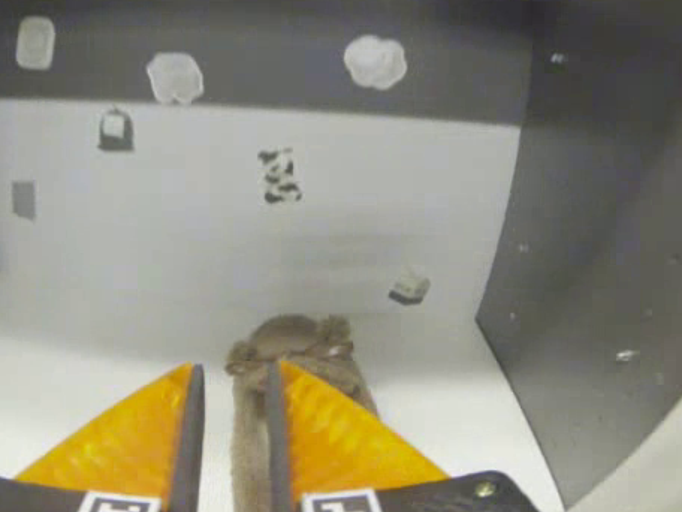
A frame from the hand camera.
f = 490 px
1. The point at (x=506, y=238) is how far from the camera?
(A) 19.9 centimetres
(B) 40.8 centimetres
(B)
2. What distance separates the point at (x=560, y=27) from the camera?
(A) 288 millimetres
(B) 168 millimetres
(A)
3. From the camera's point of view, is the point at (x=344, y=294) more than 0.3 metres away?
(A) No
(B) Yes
(B)
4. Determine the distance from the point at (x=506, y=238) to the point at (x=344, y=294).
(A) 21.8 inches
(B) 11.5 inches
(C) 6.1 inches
(C)
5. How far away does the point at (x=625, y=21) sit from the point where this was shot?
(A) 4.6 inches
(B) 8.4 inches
(B)
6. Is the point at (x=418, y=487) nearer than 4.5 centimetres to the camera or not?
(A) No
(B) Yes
(A)
